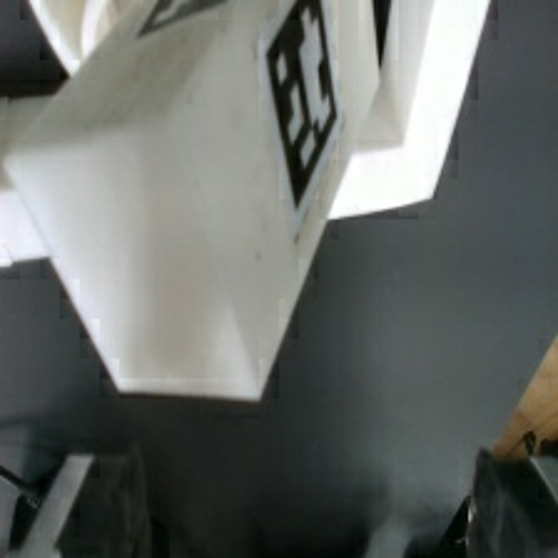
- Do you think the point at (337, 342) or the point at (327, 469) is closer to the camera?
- In the comparison between the point at (337, 342) and the point at (327, 469), the closer to the camera is the point at (337, 342).
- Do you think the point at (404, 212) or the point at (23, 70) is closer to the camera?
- In the comparison between the point at (404, 212) and the point at (23, 70), the closer to the camera is the point at (23, 70).
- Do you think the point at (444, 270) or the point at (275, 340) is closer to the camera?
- In the comparison between the point at (444, 270) and the point at (275, 340), the closer to the camera is the point at (275, 340).
